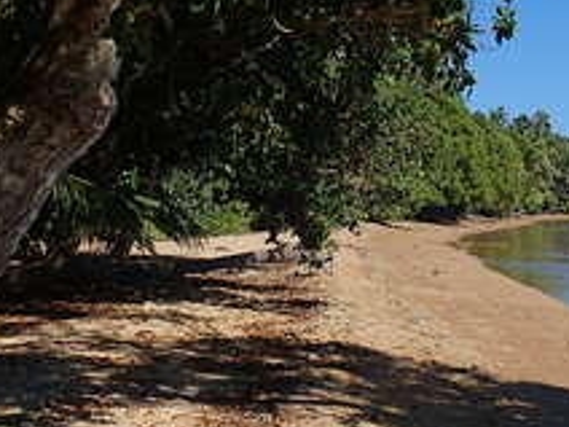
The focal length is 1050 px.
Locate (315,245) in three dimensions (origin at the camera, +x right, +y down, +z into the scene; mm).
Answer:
(603, 605, 19766)

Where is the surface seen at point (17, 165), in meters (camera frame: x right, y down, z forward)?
(-1.41, -0.25, 6.00)

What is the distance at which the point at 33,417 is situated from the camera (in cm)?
770

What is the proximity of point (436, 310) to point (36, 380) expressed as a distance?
12.0m

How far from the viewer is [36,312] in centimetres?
1353

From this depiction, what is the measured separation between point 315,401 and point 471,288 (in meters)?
18.0

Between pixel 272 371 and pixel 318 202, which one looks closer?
pixel 272 371

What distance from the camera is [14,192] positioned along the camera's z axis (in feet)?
19.9

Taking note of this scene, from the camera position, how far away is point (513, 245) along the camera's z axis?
199 ft

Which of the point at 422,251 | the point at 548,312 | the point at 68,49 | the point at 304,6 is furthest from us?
the point at 422,251

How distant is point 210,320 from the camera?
14.2 meters

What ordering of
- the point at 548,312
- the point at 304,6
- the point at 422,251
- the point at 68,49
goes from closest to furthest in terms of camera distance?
the point at 68,49 → the point at 304,6 → the point at 548,312 → the point at 422,251

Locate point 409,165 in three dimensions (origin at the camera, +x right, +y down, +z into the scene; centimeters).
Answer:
(484, -186, 4054)

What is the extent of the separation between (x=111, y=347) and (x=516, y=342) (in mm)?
7170

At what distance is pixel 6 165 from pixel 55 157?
0.25 m

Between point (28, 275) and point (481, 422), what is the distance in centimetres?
893

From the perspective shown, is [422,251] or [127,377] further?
[422,251]

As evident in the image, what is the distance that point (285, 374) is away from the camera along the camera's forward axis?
414 inches

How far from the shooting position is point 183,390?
30.4ft

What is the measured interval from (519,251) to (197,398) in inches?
1858

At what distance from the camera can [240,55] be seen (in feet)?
40.5

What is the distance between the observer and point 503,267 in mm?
40846

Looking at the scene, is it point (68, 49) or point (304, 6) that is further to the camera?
point (304, 6)
